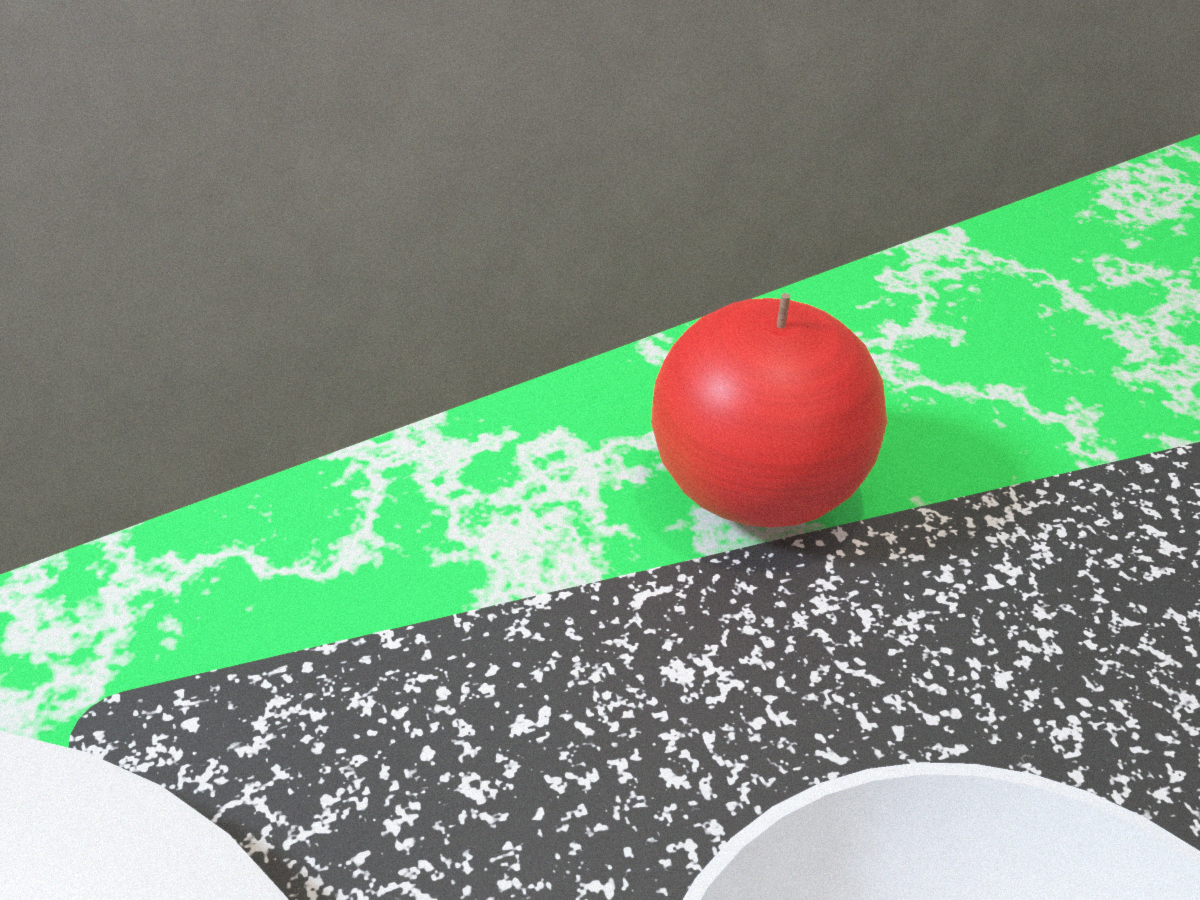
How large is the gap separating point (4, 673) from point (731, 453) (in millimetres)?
202

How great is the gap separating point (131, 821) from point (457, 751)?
7.8 centimetres

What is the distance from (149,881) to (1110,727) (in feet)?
0.79

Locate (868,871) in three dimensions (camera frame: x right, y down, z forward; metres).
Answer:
(0.058, 0.092, 0.278)

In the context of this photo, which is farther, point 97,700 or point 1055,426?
point 1055,426

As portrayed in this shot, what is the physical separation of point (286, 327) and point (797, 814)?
602 millimetres

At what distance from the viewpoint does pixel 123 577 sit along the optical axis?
365 mm

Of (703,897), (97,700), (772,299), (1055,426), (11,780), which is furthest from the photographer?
(1055,426)

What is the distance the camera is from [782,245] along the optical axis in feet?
3.34

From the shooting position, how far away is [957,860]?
28.0 centimetres

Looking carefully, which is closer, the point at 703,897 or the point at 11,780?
the point at 703,897

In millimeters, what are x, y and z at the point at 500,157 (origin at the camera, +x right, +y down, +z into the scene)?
(-63, -186, 814)

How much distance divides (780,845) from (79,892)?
0.15 m

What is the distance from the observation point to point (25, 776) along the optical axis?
294 millimetres

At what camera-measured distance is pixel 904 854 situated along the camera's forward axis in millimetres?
279

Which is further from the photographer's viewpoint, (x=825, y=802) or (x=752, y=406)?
(x=752, y=406)

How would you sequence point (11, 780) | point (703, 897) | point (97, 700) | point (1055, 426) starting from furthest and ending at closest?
point (1055, 426), point (97, 700), point (11, 780), point (703, 897)

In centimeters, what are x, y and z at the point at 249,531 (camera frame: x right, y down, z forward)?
(-10.4, 2.4, 38.0)

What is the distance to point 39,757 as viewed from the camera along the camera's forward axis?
11.67 inches

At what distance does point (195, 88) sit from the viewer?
67.7 cm

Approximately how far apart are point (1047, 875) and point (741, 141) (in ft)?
2.37

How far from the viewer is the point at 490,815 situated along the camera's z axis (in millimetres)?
309

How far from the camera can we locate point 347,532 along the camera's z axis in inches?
15.01
